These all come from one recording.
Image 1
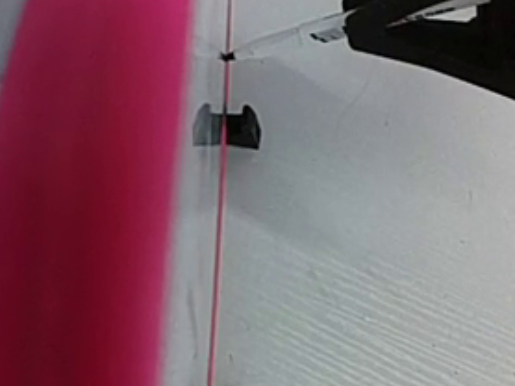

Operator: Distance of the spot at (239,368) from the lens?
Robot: I'd say 30.8 centimetres.
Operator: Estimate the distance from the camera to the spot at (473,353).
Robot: Its depth is about 35.4 centimetres.
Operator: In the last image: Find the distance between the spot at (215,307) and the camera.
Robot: 31.8 centimetres from the camera.
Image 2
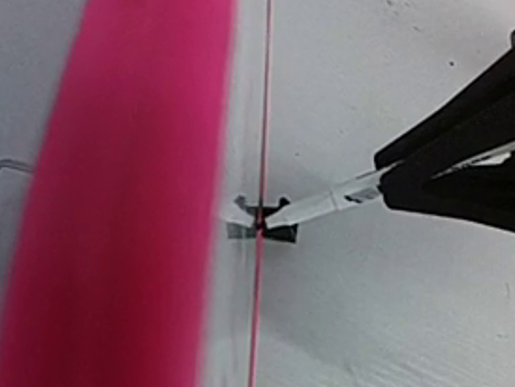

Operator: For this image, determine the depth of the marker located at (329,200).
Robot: It's roughly 25.0 centimetres from the lens.
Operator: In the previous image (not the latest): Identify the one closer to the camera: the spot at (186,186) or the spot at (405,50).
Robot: It's the spot at (405,50).
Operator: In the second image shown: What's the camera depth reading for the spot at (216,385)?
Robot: 30.6 centimetres from the camera.
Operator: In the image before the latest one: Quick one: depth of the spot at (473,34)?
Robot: Around 24.6 centimetres.
